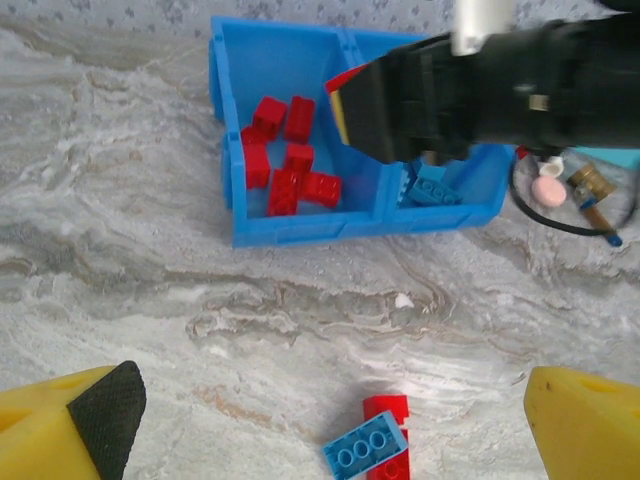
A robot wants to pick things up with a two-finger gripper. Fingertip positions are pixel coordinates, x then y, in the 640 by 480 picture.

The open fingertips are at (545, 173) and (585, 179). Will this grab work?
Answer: No

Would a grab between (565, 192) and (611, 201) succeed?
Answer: Yes

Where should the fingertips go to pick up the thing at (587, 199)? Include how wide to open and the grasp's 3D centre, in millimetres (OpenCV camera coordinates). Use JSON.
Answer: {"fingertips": [[569, 196], [608, 201]], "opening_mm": 72, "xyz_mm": [397, -62, 582]}

